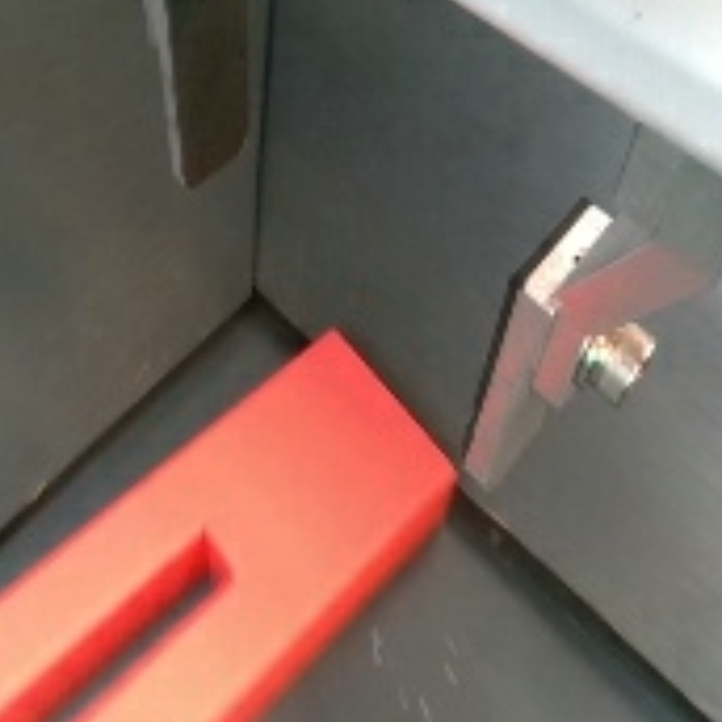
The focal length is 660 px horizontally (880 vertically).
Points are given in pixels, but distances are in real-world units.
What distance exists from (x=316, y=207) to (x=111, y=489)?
0.114 metres

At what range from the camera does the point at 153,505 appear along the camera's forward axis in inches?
7.90

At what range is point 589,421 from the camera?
223 mm

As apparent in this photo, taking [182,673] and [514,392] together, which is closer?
[514,392]

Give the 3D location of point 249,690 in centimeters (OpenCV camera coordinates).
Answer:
(-3.1, 6.9, 17.9)

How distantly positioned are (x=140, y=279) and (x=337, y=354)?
7.6 centimetres

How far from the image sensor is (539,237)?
9.20 inches

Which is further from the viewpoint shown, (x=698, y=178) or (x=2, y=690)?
(x=2, y=690)

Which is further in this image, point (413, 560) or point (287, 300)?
point (287, 300)

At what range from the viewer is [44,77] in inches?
8.51

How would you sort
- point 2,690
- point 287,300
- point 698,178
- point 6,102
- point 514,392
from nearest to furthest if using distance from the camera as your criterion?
point 698,178 < point 514,392 < point 2,690 < point 6,102 < point 287,300

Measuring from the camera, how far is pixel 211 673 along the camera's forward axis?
17.7 centimetres

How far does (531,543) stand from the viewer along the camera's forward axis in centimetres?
22.6

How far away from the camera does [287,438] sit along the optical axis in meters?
0.220

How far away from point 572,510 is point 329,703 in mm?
93

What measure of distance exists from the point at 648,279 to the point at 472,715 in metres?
0.138

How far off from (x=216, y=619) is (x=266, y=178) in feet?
0.472

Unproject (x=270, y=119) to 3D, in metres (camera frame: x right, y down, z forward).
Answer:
(-0.038, -0.075, 0.275)

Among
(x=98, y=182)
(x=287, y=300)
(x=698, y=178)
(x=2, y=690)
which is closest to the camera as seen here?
(x=698, y=178)

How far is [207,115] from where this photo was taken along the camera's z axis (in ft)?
0.545

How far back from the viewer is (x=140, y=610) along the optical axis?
0.639 feet

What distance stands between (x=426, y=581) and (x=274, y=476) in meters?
0.060

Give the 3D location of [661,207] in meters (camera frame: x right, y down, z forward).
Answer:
(0.043, -0.017, 0.101)
